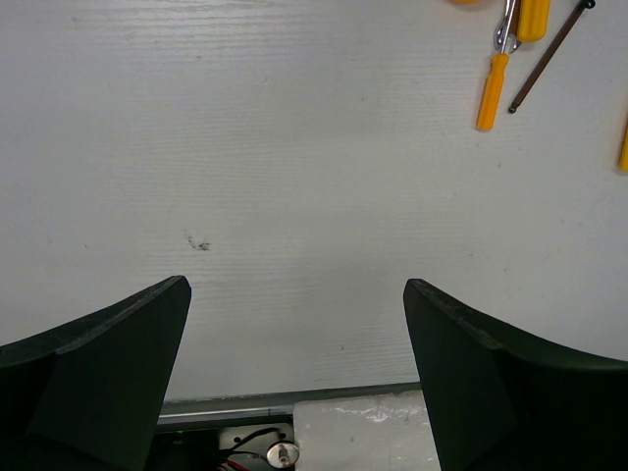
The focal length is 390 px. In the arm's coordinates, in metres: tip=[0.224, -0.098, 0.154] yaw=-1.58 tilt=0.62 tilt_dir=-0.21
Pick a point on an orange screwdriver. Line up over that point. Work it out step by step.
Orange screwdriver: pixel (492, 94)
Going straight down, the gripper lands at: (277, 212)
Offset right in the image ≈ 0.151 m
Offset up in the image ≈ 0.083 m
Image right, in the arm's axes = (cos(yaw), sin(yaw)) = (cos(-1.58), sin(-1.58)) = (-0.009, -1.000)
Image up, in the arm's axes = (-sin(yaw), cos(yaw)) = (1.000, -0.009)
Move = offset right × image right + offset up × image up = 0.151 × (-0.009, -1.000) + 0.083 × (1.000, -0.009) = (0.082, -0.152) m
New position = tip + move = (0.224, -0.098) + (0.082, -0.152) = (0.306, -0.250) m
Distance to move = √(0.082² + (-0.152)²) = 0.173 m
Lined up already (within 0.02 m)? 0.173 ≥ 0.02, so no
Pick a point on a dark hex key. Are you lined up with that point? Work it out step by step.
Dark hex key: pixel (549, 53)
Going straight down, the gripper lands at: (277, 212)
Offset right in the image ≈ 0.193 m
Offset up in the image ≈ 0.112 m
Image right, in the arm's axes = (cos(yaw), sin(yaw)) = (cos(-1.58), sin(-1.58)) = (-0.009, -1.000)
Image up, in the arm's axes = (-sin(yaw), cos(yaw)) = (1.000, -0.009)
Move = offset right × image right + offset up × image up = 0.193 × (-0.009, -1.000) + 0.112 × (1.000, -0.009) = (0.110, -0.194) m
New position = tip + move = (0.224, -0.098) + (0.110, -0.194) = (0.334, -0.292) m
Distance to move = √(0.110² + (-0.194)²) = 0.223 m
Lined up (within 0.02 m)? 0.223 ≥ 0.02, so no
